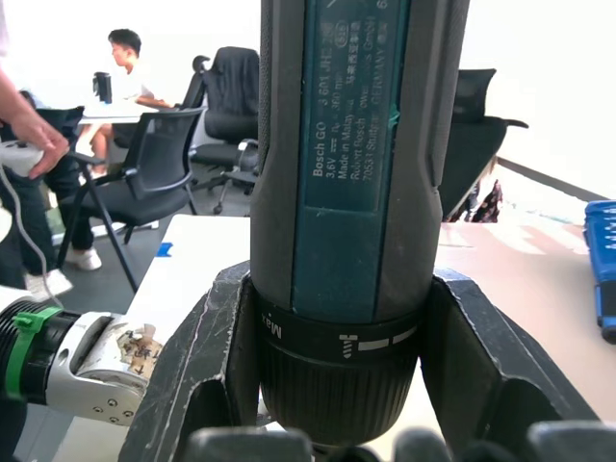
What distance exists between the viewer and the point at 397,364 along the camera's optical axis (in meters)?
0.075

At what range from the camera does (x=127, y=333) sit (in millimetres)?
225

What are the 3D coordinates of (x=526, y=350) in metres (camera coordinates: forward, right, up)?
(0.061, 0.035, -0.020)

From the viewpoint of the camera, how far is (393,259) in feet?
0.216

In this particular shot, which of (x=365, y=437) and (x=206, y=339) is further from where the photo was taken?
(x=365, y=437)

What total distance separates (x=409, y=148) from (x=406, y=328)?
0.035 metres

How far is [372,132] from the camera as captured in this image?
60 mm

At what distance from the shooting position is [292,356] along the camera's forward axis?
2.86 inches

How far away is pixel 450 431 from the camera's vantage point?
6.9 centimetres

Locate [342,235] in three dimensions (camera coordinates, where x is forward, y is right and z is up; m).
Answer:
(0.064, 0.005, -0.001)

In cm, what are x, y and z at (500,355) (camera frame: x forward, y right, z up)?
(5.9, 3.0, -2.0)

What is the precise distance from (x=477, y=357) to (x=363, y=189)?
0.033m

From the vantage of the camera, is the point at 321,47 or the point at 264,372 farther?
the point at 264,372

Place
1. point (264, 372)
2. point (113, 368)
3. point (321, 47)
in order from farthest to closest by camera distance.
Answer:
point (113, 368), point (264, 372), point (321, 47)

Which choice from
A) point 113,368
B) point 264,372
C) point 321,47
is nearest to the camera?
point 321,47

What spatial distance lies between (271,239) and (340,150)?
0.020 meters

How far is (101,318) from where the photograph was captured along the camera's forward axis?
233mm

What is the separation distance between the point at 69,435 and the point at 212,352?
0.284m

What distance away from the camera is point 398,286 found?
68 millimetres

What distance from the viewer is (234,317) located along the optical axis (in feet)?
0.213

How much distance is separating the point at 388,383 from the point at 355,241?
0.033 meters
